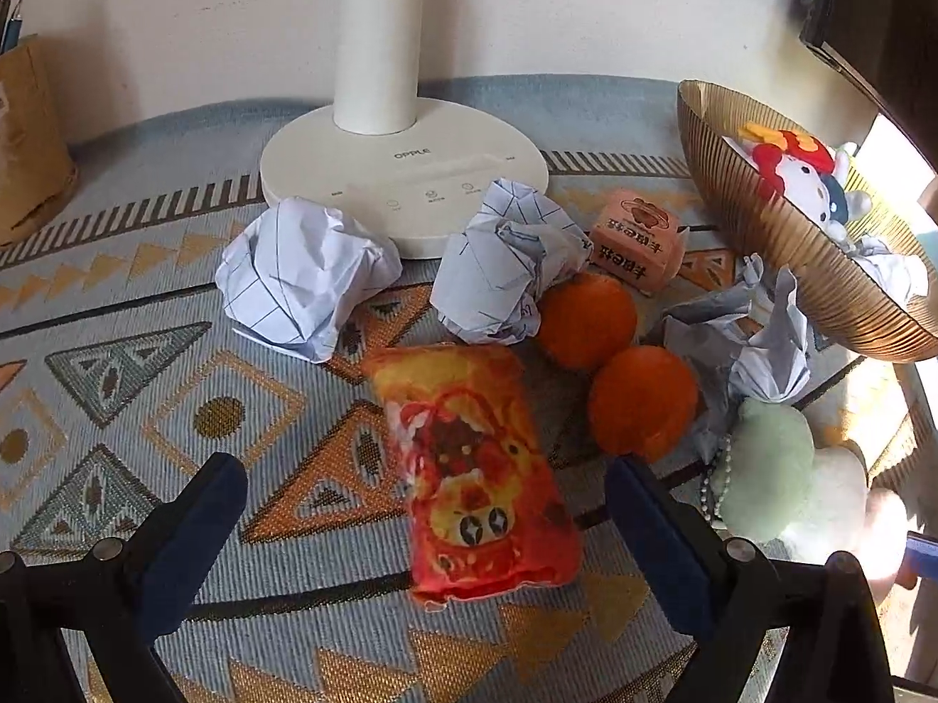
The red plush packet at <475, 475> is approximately 41 mm in width.
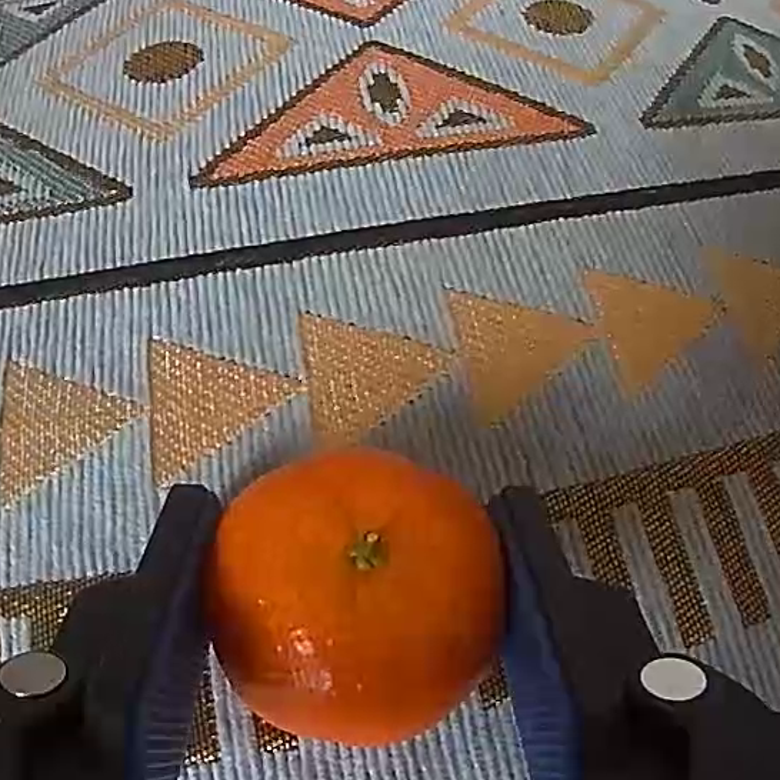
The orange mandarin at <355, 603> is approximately 34 mm in width.
